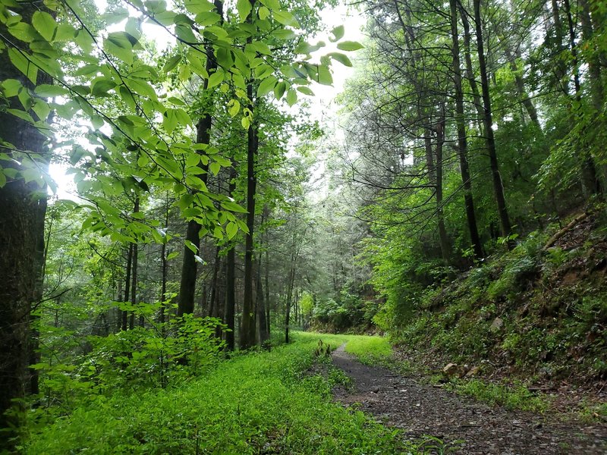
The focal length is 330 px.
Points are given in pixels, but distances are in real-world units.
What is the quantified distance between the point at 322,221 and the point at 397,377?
16.0 meters

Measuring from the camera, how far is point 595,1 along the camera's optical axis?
201 inches

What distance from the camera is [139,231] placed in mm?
2152

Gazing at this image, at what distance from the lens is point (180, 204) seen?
177 cm

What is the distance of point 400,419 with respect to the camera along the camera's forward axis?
16.2 feet

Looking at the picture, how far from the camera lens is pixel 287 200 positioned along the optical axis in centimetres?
1634

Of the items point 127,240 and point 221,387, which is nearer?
point 127,240

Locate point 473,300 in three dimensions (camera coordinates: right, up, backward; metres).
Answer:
(4.99, -2.14, -9.70)

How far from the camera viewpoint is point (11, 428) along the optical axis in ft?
7.21

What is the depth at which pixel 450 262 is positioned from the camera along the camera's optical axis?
47.0ft

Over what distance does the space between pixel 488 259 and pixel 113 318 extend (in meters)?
22.5

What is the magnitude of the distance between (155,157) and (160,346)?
425 cm

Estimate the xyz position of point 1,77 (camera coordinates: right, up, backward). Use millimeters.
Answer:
(-2074, 1031, -2279)

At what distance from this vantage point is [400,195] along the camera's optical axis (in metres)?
13.4

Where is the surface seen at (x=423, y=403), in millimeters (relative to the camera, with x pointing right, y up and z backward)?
(2100, -3081, -5789)

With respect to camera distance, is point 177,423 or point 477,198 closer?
point 177,423

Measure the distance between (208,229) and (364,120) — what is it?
11.4m

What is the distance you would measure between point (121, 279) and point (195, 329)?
440 inches

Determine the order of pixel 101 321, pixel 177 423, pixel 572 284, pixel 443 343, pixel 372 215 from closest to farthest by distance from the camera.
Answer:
1. pixel 177 423
2. pixel 572 284
3. pixel 443 343
4. pixel 372 215
5. pixel 101 321

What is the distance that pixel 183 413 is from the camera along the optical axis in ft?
11.5

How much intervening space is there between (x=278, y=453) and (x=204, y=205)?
298 cm

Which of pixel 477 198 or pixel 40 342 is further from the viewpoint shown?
pixel 477 198

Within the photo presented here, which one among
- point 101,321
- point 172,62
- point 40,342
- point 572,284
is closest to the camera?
point 172,62
